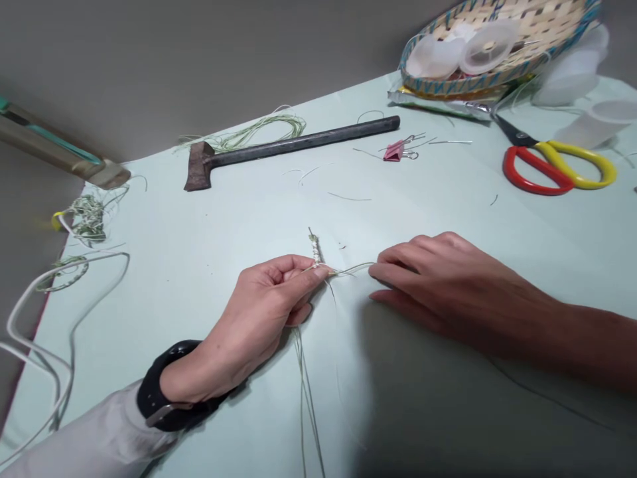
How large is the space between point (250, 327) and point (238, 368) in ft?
0.124

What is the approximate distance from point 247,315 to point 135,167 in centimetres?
44.3

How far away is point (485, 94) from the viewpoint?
0.892ft

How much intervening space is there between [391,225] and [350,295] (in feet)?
0.360

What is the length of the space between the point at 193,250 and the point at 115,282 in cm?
11.8

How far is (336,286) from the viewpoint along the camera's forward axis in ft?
0.694

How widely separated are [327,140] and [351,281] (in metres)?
0.262

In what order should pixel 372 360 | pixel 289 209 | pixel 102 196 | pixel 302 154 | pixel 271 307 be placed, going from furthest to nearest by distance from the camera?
pixel 102 196, pixel 302 154, pixel 289 209, pixel 372 360, pixel 271 307

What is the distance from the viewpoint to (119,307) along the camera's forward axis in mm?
240

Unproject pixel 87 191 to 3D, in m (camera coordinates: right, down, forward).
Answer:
(-0.424, -0.116, 0.365)

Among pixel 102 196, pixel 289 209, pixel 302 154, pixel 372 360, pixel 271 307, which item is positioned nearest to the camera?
pixel 271 307

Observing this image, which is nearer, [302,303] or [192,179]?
[302,303]

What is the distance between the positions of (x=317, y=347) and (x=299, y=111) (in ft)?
1.477

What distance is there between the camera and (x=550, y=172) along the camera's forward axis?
236 millimetres

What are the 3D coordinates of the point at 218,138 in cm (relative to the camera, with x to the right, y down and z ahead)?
(-17.6, -23.6, 36.1)

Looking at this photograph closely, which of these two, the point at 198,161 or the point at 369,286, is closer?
the point at 369,286

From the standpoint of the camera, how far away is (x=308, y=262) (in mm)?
202

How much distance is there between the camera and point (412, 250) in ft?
0.540

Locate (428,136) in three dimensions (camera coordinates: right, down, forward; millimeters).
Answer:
(147, -180, 286)

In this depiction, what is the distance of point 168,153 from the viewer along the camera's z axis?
1.209 feet

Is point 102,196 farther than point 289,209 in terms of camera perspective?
Yes

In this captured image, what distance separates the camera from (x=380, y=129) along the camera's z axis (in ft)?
0.965

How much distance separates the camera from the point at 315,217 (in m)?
0.255
